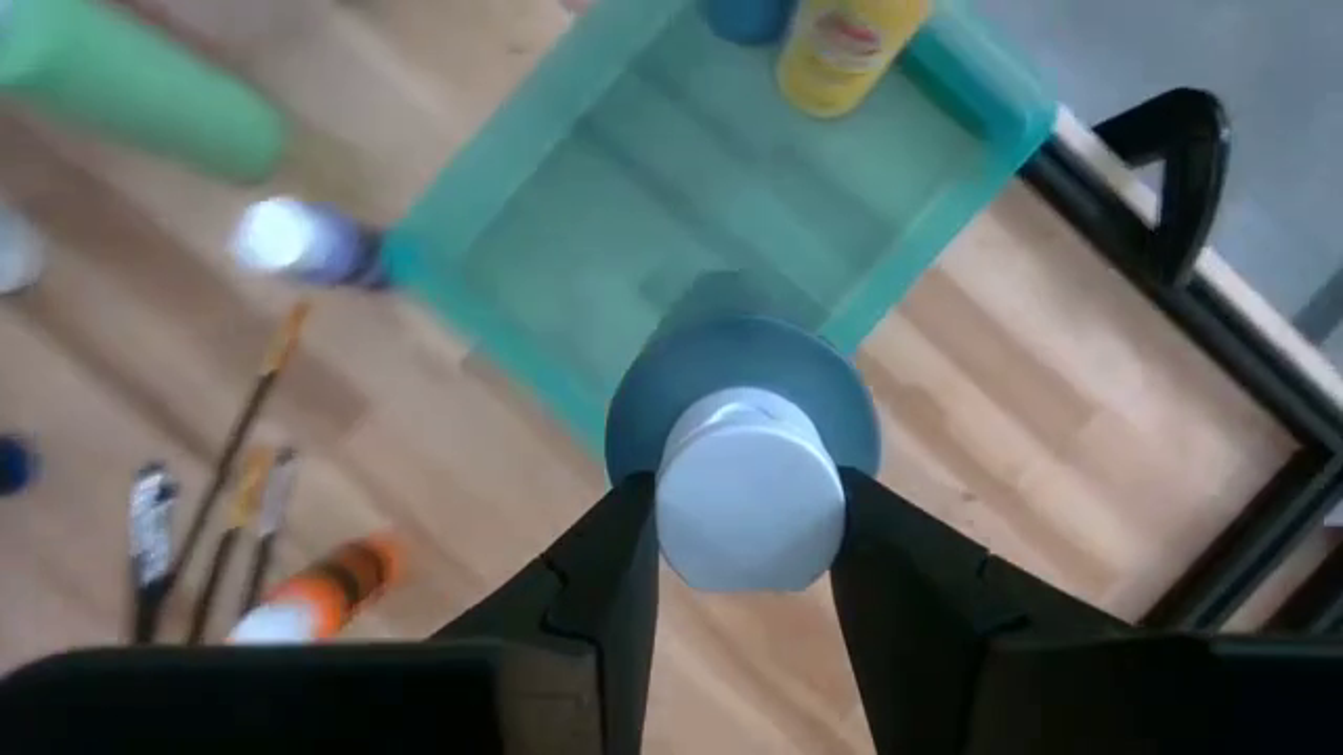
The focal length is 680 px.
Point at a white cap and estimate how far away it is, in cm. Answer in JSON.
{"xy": [748, 475], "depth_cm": 8.8}
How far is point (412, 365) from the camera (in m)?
0.358
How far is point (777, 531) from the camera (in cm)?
9.1
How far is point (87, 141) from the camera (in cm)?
34.9
